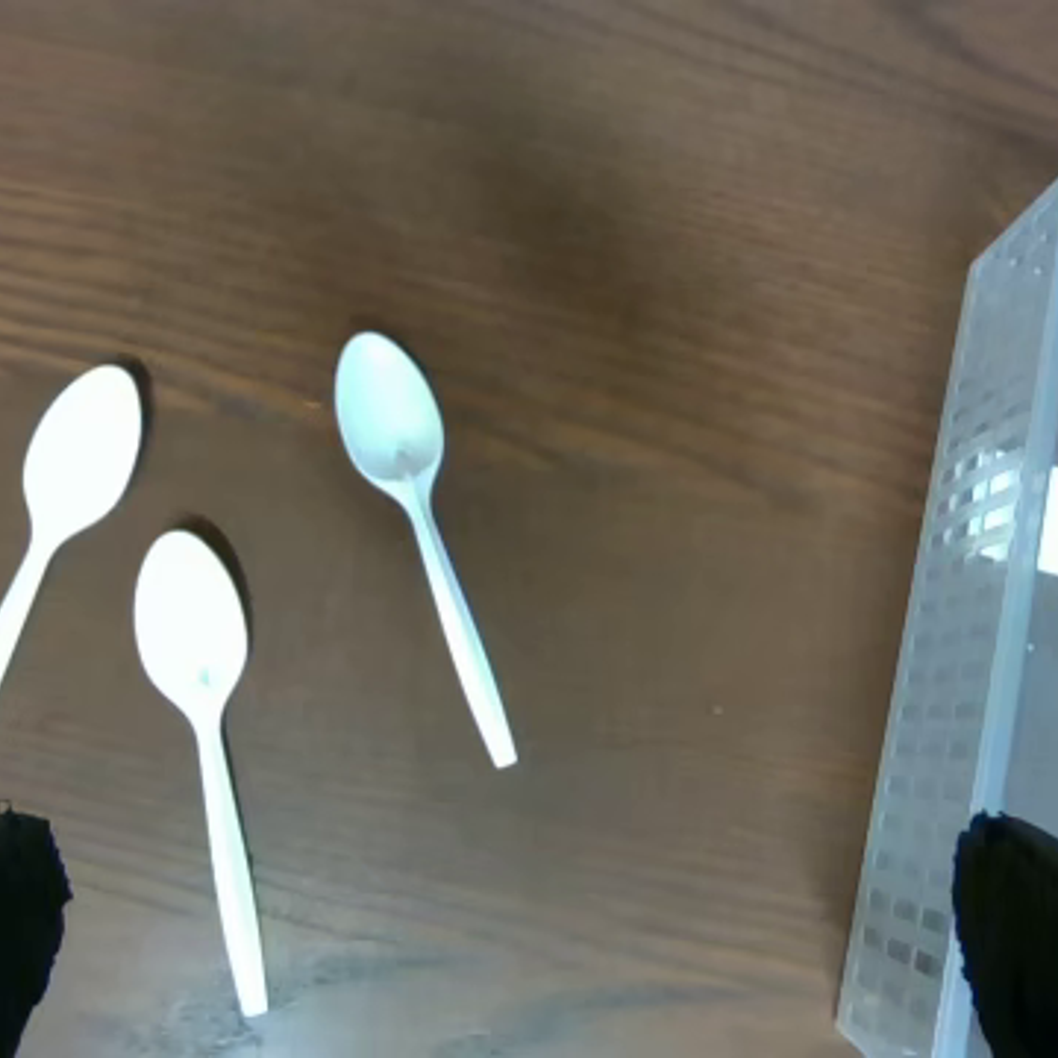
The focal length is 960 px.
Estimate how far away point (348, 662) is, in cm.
35.3
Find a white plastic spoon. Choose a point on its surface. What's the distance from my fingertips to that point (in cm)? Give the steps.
Where the fingertips would meet: at (489, 871), depth: about 9.5 cm
White plastic spoon: at (383, 395), depth: about 36.3 cm
Ahead = object depth - fingertip depth = 36.3 - 9.5 = 26.8 cm
Right of the fingertips: about -4.3 cm
Down from the fingertips: about -8.6 cm
Straight-line distance = sqrt(ahead^2 + right^2 + down^2) = sqrt(26.8^2 + (-4.3)^2 + (-8.6)^2) = 28.5 cm
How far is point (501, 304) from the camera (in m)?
0.385
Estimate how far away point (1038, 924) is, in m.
0.080
